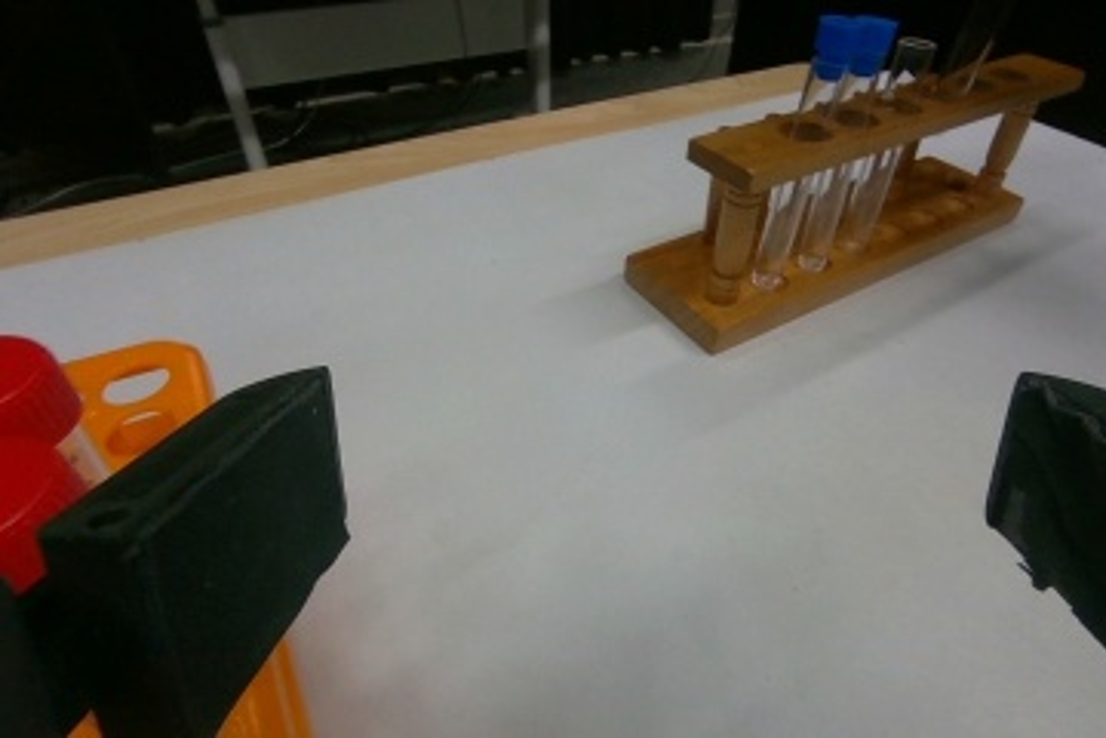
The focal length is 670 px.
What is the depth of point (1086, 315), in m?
0.328
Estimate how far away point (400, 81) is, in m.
2.100
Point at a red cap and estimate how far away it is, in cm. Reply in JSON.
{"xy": [16, 484], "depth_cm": 8.4}
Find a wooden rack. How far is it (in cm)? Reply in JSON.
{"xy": [947, 204], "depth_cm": 38.1}
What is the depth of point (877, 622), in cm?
20.4
